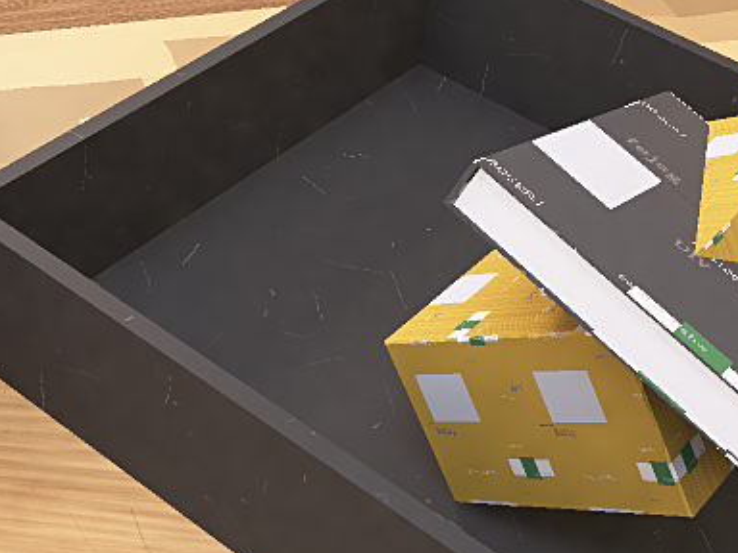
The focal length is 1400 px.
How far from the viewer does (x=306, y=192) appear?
63.2 centimetres

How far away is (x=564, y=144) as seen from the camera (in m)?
0.46

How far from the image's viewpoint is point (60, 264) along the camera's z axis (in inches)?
18.63

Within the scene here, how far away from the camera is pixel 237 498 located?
463 mm

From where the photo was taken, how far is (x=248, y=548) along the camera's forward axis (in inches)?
18.69

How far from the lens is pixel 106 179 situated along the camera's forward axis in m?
0.55
